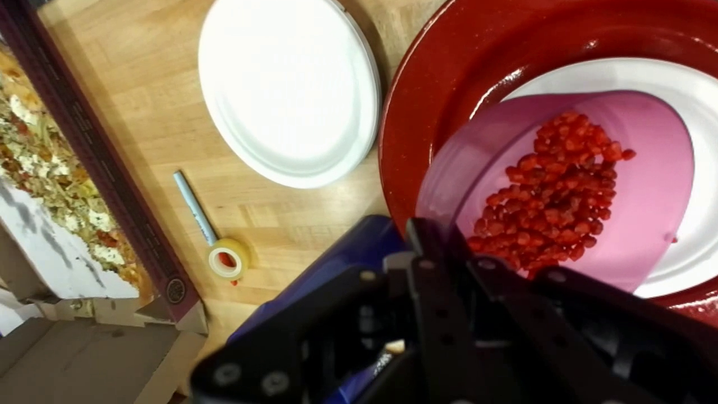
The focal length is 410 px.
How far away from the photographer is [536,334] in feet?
0.292

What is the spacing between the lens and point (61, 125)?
1.349ft

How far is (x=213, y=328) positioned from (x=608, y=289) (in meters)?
0.521

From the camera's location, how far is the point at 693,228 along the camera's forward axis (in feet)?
0.748

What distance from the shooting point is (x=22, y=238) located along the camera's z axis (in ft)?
2.160

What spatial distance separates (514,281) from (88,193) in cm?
51.4

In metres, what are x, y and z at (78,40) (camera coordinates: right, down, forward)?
(-0.275, -0.159, 0.404)

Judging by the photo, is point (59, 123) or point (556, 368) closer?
point (556, 368)

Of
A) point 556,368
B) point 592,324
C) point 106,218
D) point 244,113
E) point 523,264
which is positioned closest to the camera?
point 556,368

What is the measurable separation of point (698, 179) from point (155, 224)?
495 mm

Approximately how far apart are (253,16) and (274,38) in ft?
0.065

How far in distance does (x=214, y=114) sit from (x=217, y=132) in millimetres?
43

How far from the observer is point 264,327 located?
9.7 cm

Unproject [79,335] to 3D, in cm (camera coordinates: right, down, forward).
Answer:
(-44.9, 21.5, 66.0)

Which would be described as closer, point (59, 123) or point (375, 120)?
point (375, 120)

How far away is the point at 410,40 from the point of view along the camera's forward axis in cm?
26.0

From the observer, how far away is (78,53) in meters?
0.413

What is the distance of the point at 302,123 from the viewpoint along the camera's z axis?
0.317m

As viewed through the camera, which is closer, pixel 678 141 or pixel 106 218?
pixel 678 141

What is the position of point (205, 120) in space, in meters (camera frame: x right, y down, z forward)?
(-0.141, -0.075, 0.376)

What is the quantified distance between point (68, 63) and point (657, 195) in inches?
20.35

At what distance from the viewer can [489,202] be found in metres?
0.187

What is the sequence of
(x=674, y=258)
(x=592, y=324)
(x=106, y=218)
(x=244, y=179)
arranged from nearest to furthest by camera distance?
(x=592, y=324) → (x=674, y=258) → (x=244, y=179) → (x=106, y=218)
